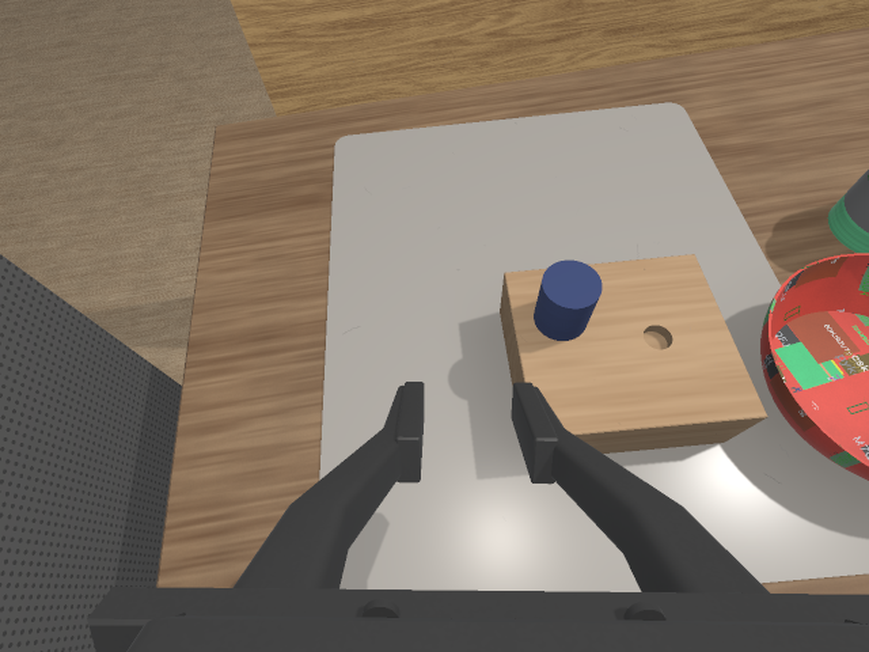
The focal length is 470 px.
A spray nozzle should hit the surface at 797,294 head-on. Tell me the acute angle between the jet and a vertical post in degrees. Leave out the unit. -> 64
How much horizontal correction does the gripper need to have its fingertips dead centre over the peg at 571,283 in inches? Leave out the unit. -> 3.1
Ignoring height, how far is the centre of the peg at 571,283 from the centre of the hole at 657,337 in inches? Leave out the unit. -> 1.8
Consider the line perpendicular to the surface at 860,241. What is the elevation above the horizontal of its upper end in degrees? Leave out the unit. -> 0
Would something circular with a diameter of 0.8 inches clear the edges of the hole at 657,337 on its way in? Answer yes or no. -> No
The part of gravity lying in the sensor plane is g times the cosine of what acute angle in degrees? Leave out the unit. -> 60
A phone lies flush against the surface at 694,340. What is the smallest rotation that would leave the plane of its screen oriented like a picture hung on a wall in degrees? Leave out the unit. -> 90
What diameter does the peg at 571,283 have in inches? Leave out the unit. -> 1.0
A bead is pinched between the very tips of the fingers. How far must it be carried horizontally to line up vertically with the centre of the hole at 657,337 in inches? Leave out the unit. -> 4.1
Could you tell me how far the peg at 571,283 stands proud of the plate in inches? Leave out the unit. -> 1.1
